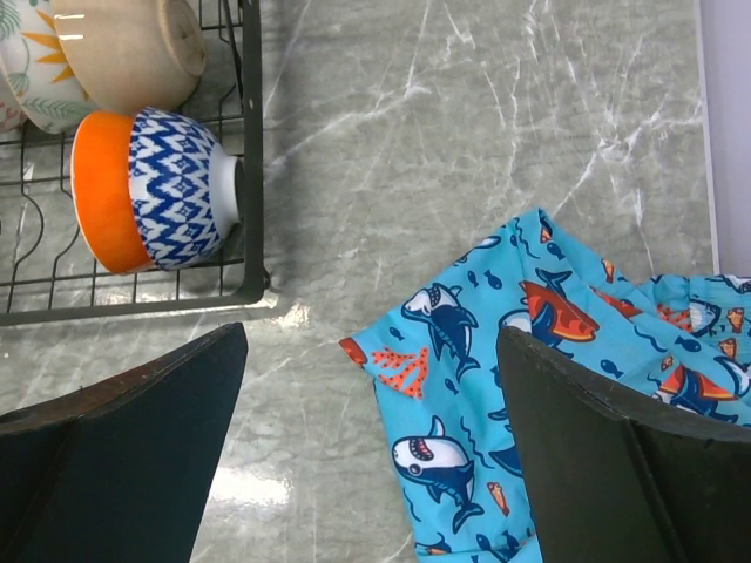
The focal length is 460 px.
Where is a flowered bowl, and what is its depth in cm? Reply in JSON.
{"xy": [51, 96], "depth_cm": 33.7}
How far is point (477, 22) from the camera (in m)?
0.422
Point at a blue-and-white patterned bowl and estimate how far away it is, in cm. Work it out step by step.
Location: (181, 170)
Opposite edges: (180, 115), (186, 265)
Size in the image = sqrt((186 - 180)^2 + (265 - 115)^2) = 150 px
True size ≈ 10.3 cm
Depth = focal length * true size / size in the image = 460 * 10.3 / 150 = 31.6 cm
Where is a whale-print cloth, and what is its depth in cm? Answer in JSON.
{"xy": [669, 334], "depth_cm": 31.1}
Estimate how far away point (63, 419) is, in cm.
7.2
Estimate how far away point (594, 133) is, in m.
0.398
